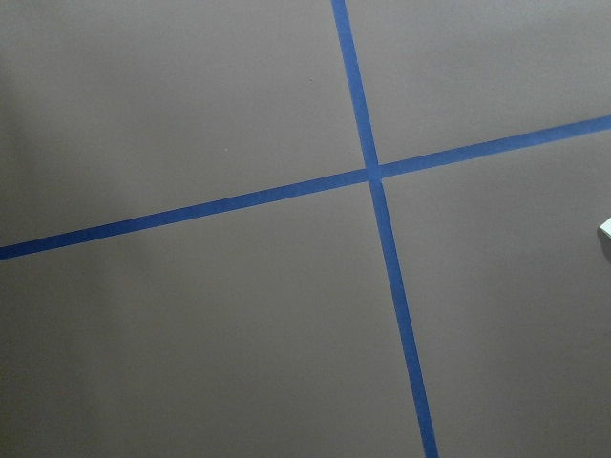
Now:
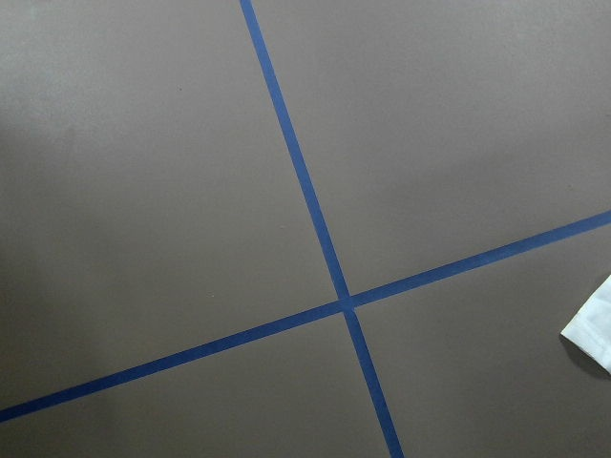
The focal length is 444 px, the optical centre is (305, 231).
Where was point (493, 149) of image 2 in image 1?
[564, 13]
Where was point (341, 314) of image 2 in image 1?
[366, 184]
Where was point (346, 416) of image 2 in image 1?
[358, 290]
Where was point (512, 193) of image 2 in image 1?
[577, 67]
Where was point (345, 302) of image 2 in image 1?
[372, 172]
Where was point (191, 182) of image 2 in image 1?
[210, 15]
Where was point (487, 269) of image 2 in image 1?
[534, 151]
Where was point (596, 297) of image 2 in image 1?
out of view
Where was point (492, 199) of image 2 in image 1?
[553, 73]
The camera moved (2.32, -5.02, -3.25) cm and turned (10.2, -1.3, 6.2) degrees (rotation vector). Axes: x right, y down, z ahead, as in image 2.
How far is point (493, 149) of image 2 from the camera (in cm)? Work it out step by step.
Match in image 1: (564, 13)
Lens distortion: small
With the camera's turn undone = (564, 13) rotated by (-10.2, 1.3, -6.2) degrees = (539, 77)
Parallax in y = 77 - 149 = -72 px
Pixels from centre = 77 - 231 = -154 px
Depth = (focal length * move down - pixels from centre * move ahead) / parallax = (444 * (-5.02) - (-154) * (-3.25)) / (-72) = (-2228.88 - 500.5) / (-72) = -2729.38 / (-72) = 37.9 cm
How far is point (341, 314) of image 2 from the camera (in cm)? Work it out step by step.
Match in image 1: (366, 184)
Lens distortion: small
With the camera's turn undone = (366, 184) rotated by (-10.2, 1.3, -6.2) degrees = (375, 256)
Parallax in y = 256 - 314 = -58 px
Pixels from centre = 256 - 231 = 25 px
Depth = (focal length * move down - pixels from centre * move ahead) / parallax = (444 * (-5.02) - 25 * (-3.25)) / (-58) = (-2228.88 - (-81.25)) / (-58) = -2147.63 / (-58) = 37.0 cm
